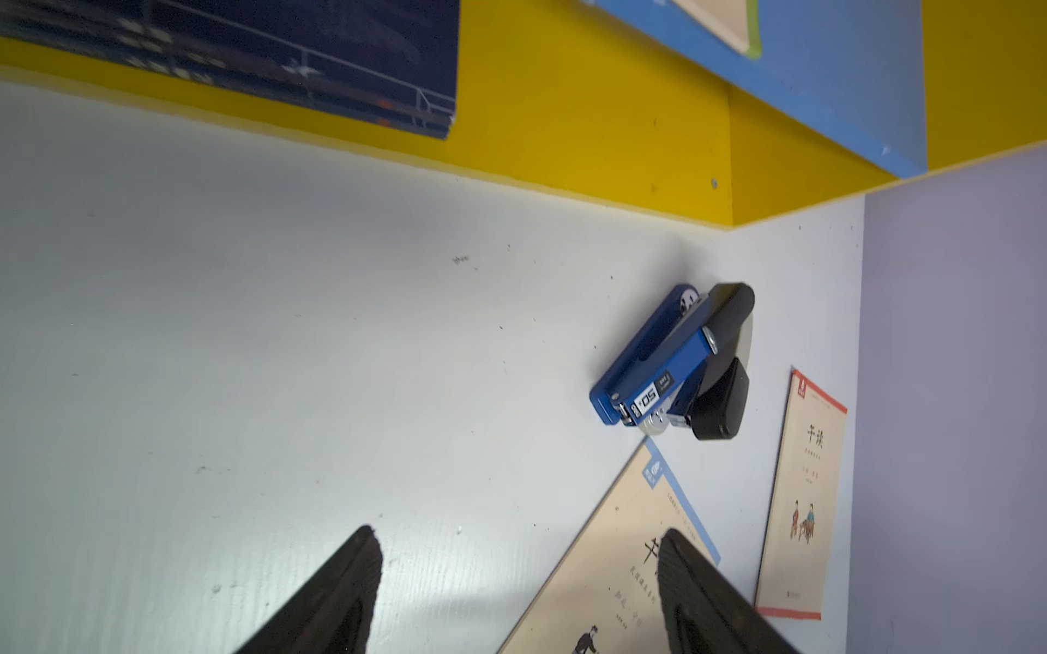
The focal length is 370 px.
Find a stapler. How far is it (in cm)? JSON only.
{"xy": [674, 380], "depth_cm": 27.2}
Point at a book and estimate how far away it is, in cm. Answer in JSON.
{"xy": [790, 584], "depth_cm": 43.6}
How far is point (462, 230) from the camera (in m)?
0.237
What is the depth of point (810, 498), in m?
0.467
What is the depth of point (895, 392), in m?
0.544
